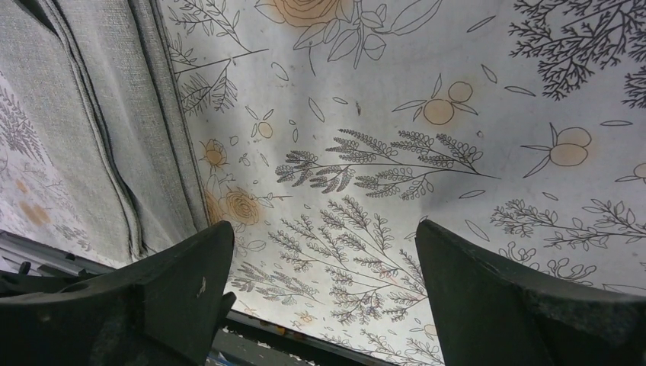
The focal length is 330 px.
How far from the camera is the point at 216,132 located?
194 mm

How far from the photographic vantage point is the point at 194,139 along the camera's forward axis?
207mm

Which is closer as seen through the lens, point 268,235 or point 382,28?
point 382,28

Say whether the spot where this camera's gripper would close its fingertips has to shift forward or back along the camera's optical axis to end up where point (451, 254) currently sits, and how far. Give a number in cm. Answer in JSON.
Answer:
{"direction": "back", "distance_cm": 4.2}

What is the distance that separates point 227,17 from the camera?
0.153 meters

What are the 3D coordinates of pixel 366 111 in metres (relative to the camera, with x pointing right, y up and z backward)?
(0.018, 0.033, -0.144)

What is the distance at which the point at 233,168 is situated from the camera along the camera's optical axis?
0.202m

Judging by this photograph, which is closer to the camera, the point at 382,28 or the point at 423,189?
the point at 382,28

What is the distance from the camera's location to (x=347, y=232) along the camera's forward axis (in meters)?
0.185

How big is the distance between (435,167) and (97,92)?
0.234 meters

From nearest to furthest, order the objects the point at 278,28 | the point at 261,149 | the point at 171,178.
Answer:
the point at 278,28 < the point at 261,149 < the point at 171,178

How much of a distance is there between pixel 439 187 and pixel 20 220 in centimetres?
58.7

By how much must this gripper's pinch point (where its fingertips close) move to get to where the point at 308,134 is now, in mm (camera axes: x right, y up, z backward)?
(-8, 44, -15)

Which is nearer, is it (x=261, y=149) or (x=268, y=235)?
(x=261, y=149)

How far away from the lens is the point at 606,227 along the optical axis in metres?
0.122

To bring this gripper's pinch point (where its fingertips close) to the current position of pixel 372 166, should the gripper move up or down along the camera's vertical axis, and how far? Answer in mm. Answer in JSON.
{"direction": "up", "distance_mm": 28}

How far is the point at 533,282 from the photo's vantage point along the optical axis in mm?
76

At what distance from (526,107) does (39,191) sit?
19.04 inches

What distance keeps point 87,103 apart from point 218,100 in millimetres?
125

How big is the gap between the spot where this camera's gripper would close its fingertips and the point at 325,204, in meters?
0.034

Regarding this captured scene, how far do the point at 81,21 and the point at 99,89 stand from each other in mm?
44

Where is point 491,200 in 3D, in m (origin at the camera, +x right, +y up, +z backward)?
(0.070, -0.006, -0.138)

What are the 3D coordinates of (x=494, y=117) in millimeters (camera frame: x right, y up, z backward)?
(63, 26, -122)

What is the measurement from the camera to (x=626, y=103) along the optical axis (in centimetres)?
10.3

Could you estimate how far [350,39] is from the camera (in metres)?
0.132

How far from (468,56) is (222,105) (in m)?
0.126

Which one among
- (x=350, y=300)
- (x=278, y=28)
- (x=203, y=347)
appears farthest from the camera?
(x=350, y=300)
